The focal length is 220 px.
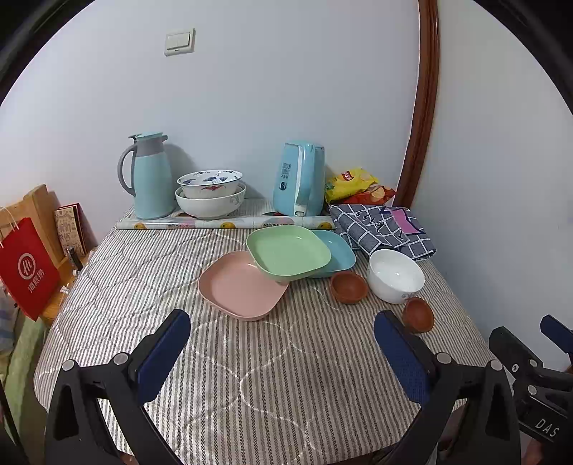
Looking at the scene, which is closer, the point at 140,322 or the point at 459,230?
the point at 140,322

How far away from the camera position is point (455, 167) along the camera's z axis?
490 millimetres

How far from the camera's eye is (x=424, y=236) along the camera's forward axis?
20.36 inches

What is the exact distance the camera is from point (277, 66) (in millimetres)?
476

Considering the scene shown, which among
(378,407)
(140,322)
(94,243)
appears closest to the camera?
(378,407)

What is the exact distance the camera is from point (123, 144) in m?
0.518

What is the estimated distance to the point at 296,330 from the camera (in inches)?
12.92

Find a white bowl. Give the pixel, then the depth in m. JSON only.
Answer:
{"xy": [395, 275], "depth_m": 0.416}

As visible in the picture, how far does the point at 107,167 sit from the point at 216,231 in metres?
0.506

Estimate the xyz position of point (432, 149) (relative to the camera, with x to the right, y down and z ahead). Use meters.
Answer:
(0.521, -0.347, 0.581)

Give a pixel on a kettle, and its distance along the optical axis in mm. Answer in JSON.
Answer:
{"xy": [301, 179], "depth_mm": 485}

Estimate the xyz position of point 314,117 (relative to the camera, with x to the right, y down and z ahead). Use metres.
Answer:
(0.098, -0.401, 0.586)

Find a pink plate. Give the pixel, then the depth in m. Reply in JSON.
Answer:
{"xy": [240, 286], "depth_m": 0.387}

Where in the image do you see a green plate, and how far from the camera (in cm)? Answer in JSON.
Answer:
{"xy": [288, 252], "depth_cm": 42.7}

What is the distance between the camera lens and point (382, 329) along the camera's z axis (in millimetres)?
97

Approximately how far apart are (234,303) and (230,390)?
0.498ft

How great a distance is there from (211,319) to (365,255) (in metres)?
0.370

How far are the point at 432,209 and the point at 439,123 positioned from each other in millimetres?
310

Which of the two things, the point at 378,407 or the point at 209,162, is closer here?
the point at 378,407

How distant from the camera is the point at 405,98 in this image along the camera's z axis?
54.9 centimetres

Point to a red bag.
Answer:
(27,268)

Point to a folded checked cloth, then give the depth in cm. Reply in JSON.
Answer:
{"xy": [381, 225], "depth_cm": 53.7}

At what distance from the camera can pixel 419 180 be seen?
0.676 meters
